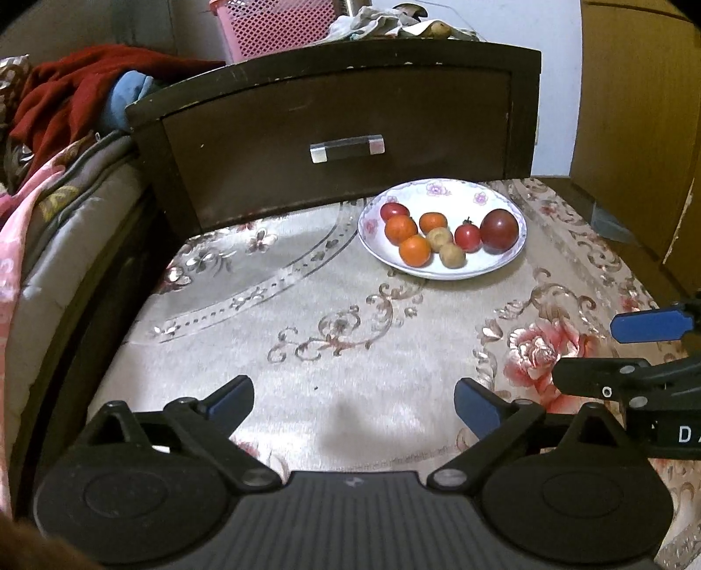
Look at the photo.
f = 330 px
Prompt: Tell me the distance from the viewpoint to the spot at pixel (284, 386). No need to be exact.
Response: approximately 257 mm

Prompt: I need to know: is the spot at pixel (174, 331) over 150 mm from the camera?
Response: yep

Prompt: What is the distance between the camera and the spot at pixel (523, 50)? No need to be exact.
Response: approximately 276 mm

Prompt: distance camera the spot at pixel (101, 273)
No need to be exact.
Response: approximately 295 mm

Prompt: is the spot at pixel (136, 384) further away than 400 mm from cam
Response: nope

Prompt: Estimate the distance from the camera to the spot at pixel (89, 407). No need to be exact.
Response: approximately 221 mm

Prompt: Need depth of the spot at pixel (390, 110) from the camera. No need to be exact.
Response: approximately 345 mm

